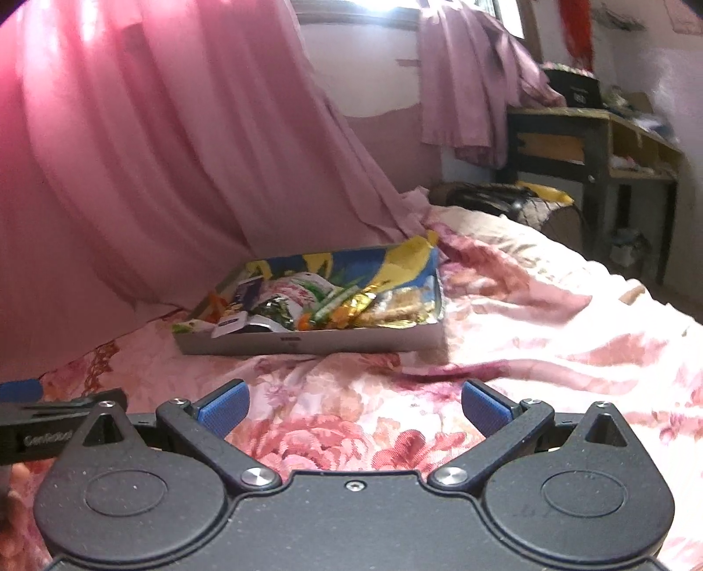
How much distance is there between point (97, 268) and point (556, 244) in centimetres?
81.4

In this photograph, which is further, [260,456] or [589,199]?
[589,199]

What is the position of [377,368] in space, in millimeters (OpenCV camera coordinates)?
(24, 71, 351)

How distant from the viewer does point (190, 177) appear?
532mm

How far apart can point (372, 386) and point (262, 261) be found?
0.383 metres

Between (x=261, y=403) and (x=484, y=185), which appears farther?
(x=484, y=185)

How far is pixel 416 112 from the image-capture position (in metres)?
0.721

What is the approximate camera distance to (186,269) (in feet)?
1.854

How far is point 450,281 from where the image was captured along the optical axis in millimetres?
469

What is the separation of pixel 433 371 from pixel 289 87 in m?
0.534

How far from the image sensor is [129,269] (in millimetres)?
499

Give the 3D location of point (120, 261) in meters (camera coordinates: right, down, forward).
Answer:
(-0.432, -0.077, 0.490)

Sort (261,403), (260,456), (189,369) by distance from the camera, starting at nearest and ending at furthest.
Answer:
(260,456) < (261,403) < (189,369)

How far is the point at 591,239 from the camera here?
1.967ft

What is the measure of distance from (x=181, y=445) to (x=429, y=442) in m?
0.237

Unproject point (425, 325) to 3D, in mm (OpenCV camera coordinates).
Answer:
(73, 23, 336)

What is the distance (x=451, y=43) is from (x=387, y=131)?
0.309 m

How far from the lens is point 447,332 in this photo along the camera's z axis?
39.0 cm

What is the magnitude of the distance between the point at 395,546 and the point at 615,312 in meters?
0.392

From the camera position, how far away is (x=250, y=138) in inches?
21.61

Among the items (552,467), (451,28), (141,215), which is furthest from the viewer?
(451,28)

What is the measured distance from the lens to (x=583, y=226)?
56.8cm
